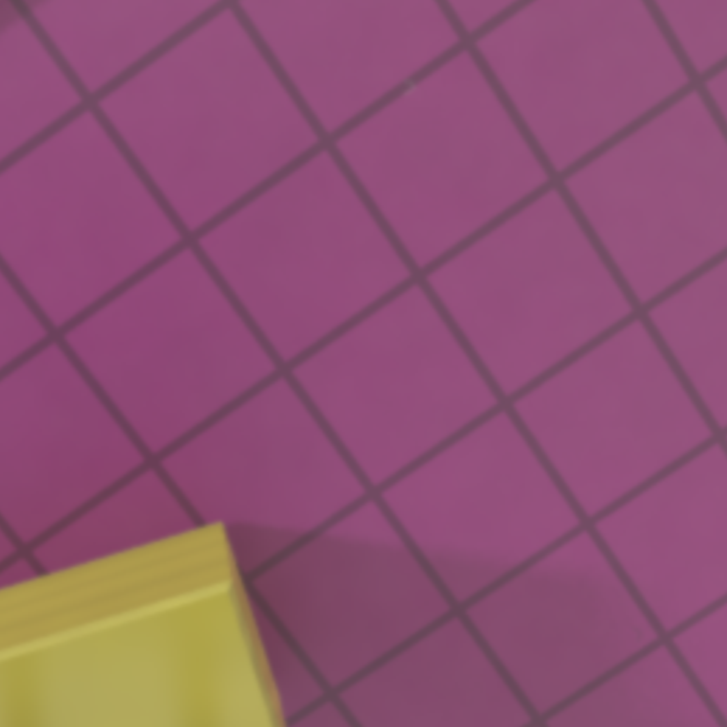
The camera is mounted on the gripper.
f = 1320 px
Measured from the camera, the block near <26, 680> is 13.0cm away.
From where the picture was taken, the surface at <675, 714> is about 16.2cm away.
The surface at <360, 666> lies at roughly 15.4cm from the camera.
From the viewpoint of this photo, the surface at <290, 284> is 14.2cm away.
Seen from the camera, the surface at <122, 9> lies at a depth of 13.2cm.
